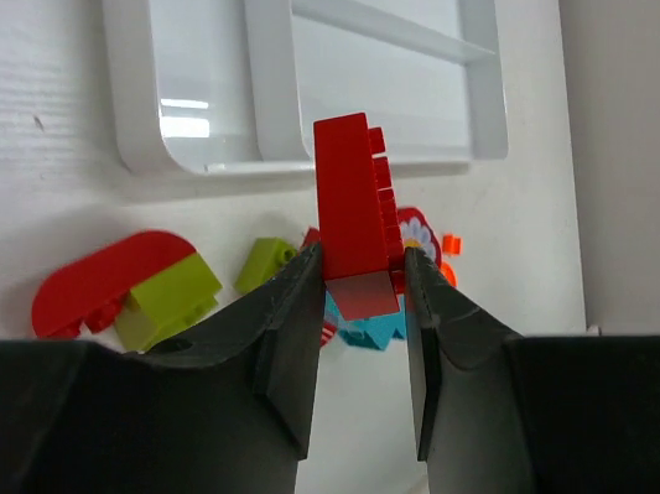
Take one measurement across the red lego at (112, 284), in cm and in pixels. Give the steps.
Actual span ≈ 2.3 cm
Opposite edges: (95, 251), (122, 304)
Span in pixels = √((122 − 95)² + (304 − 251)²) = 59 px
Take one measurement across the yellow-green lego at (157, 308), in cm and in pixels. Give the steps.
Actual span ≈ 4.8 cm
Opposite edges: (117, 331), (215, 276)
Span in pixels = √((215 − 117)² + (331 − 276)²) = 112 px
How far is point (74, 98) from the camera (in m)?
0.204
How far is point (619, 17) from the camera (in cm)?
71.0
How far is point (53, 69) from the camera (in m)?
0.199
